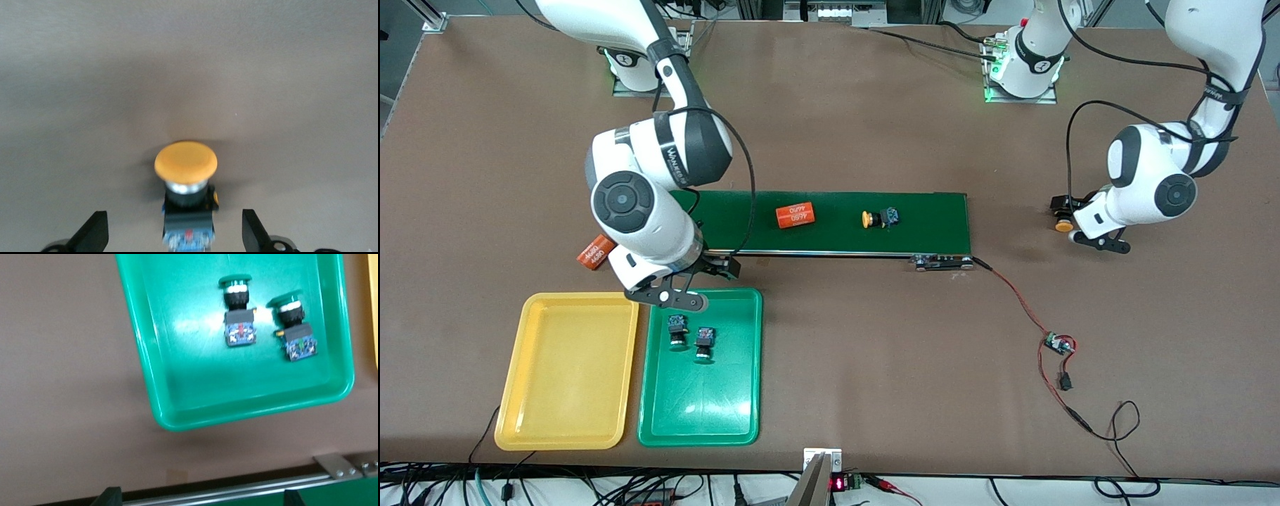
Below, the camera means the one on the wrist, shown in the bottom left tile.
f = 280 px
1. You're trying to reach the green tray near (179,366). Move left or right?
left
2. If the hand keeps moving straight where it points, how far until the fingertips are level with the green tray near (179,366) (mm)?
201 millimetres
